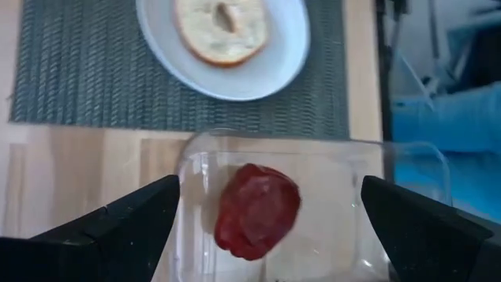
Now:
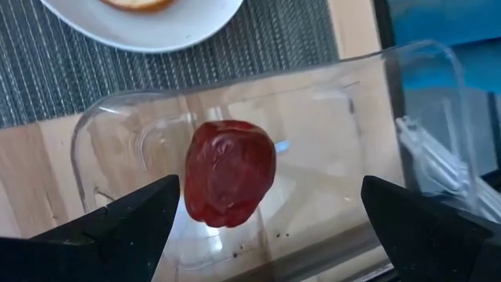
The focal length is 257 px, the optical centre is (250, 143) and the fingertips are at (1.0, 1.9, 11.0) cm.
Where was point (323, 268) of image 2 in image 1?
out of view
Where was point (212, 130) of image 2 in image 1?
[257, 171]
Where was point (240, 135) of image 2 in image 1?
[280, 180]
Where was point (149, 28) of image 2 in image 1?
[217, 78]
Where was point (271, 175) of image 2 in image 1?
[295, 220]
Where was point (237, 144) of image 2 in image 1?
[278, 186]
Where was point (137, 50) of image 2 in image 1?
[206, 92]
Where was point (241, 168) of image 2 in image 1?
[277, 207]
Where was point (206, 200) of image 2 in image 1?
[241, 229]
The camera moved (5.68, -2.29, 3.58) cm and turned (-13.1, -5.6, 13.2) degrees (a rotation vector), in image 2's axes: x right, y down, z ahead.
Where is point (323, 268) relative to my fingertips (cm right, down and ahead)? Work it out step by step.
Same point in image 1: out of view, so can't triangulate
Depth by eye ≈ 27.0 cm
Right of the camera ≈ 7.7 cm
Down from the camera ≈ 13.4 cm
Offset = (right, down, depth) - fingertips = (7.7, 13.4, 27.0) - (1.0, 1.9, 11.0) = (6.7, 11.5, 16.0) cm
Between the fingers? no
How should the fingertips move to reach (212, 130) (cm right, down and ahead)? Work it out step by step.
Same point in image 1: (257, 171)
Lens distortion: small
Without the rotation = (257, 171) rotated by (13.1, 5.6, -13.2) degrees = (282, 107)
Shift in x = 282 - 212 = 70 px
Pixels from centre = 282 - 250 = 32 px
Depth = (focal length · move right - pixels from centre · move ahead) / shift = (257 · 5.68 - 32 · 3.58) / 70 = (1459.76 - 114.56) / 70 = 1345.2 / 70 = 19.2 cm
Right of the camera = (x - centre x) · depth / focal length = (212 - 250) · 19.2 / 257 = -2.8 cm
Down from the camera = (y - centre y) · depth / focal length = (130 - 143) · 19.2 / 257 = -1.0 cm
Offset = (right, down, depth) - fingertips = (-2.8, -1.0, 19.2) - (1.0, 1.9, 11.0) = (-3.8, -2.9, 8.2) cm
Between the fingers? no
